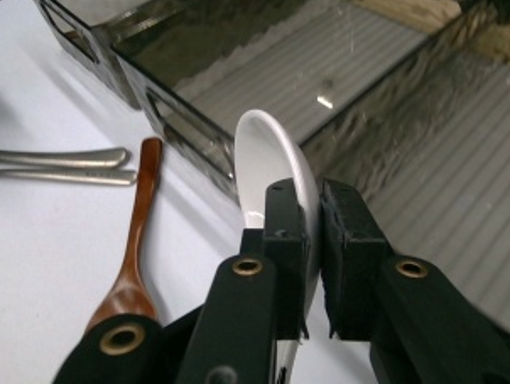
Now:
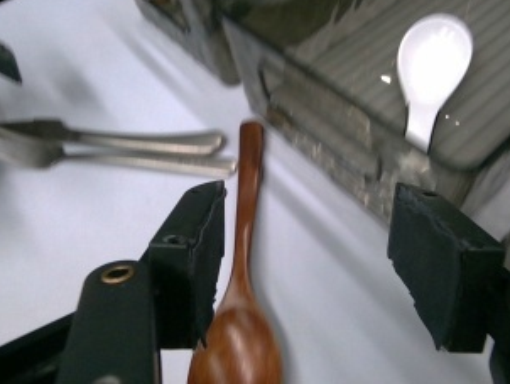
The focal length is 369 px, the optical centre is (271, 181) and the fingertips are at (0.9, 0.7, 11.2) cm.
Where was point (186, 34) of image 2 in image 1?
[97, 65]
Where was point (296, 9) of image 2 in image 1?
[189, 46]
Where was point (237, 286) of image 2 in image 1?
[127, 272]
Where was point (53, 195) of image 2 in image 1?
out of view
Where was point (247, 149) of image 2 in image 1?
[145, 162]
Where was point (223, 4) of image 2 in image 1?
[117, 44]
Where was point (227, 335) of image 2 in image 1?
[113, 308]
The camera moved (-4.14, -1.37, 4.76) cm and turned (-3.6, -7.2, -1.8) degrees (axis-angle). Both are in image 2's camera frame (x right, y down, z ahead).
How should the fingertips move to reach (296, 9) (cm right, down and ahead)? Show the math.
In image 1: (189, 46)
Lens distortion: small
With the camera's turn undone = (189, 46) rotated by (3.6, 7.2, 1.8) degrees = (240, 20)
Shift in x = 240 − 296 = -56 px
Pixels from centre = 240 − 271 = -31 px
Depth = (focal length × move right − pixels from centre × move ahead) ÷ shift = (369 × (-4.14) − (-31) × 4.76) ÷ (-56) = (-1527.66 − (-147.56)) ÷ (-56) = -1380.1 ÷ (-56) = 24.6 cm
Right of the camera = (x − centre x) × depth ÷ focal length = (296 − 271) × 24.6 ÷ 369 = 1.7 cm
Down from the camera = (y − centre y) × depth ÷ focal length = (9 − 181) × 24.6 ÷ 369 = -11.5 cm
From the fingertips = (right, down, depth) − fingertips = (1.7, -11.5, 24.6) − (0.9, 0.7, 11.2) = (0.8, -12.2, 13.4) cm
Between the fingers? no
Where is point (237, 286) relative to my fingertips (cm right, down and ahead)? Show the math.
In image 1: (127, 272)
Lens distortion: small
With the camera's turn undone = (127, 272) rotated by (3.6, 7.2, 1.8) degrees = (177, 241)
Shift in x = 177 − 237 = -60 px
Pixels from centre = 177 − 271 = -94 px
Depth = (focal length × move right − pixels from centre × move ahead) ÷ shift = (369 × (-4.14) − (-94) × 4.76) ÷ (-60) = (-1527.66 − (-447.44)) ÷ (-60) = -1080.22 ÷ (-60) = 18.0 cm
Right of the camera = (x − centre x) × depth ÷ focal length = (237 − 271) × 18.0 ÷ 369 = -1.7 cm
Down from the camera = (y − centre y) × depth ÷ focal length = (286 − 181) × 18.0 ÷ 369 = 5.1 cm
From the fingertips = (right, down, depth) − fingertips = (-1.7, 5.1, 18.0) − (0.9, 0.7, 11.2) = (-2.6, 4.4, 6.8) cm
Between the fingers? no
